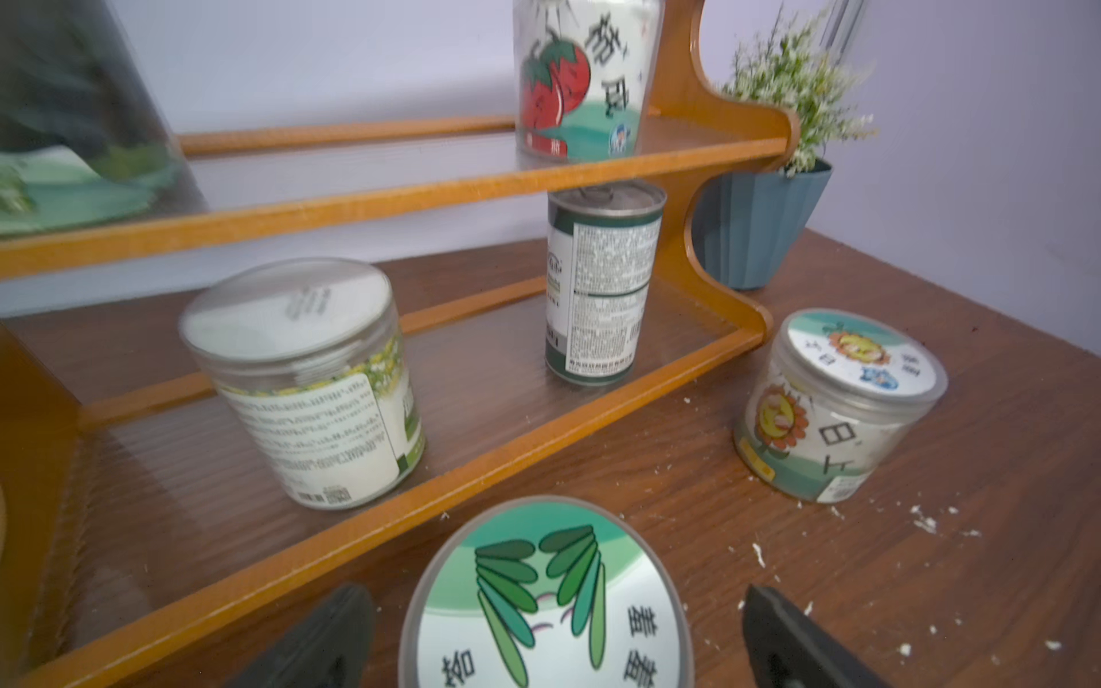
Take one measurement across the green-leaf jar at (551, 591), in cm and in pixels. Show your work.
True span: about 8.0 cm
Endpoints: (415, 591), (675, 591)
Span in pixels = 675 - 415 = 260 px
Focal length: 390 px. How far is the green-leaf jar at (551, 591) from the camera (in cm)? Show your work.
Distance from the camera = focal length * true span / span in pixels = 390 * 8.0 / 260 = 12.0 cm
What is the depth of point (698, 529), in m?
0.231
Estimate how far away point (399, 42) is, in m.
0.386
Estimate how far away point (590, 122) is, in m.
0.210
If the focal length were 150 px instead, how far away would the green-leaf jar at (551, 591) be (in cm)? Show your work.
Distance from the camera = focal length * true span / span in pixels = 150 * 8.0 / 260 = 4.6 cm
